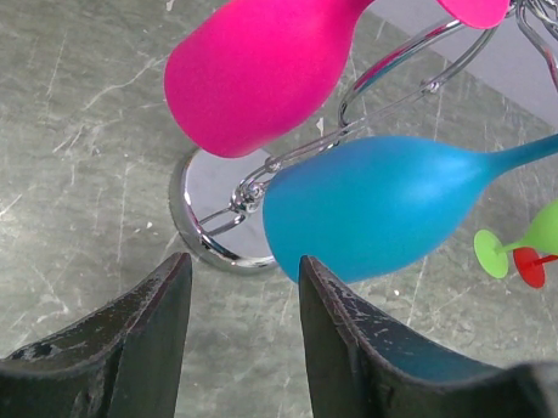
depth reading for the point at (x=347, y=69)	691 millimeters
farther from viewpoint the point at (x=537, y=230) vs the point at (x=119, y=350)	the point at (x=537, y=230)
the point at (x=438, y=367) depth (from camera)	69 millimeters
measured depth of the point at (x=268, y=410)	427 millimeters
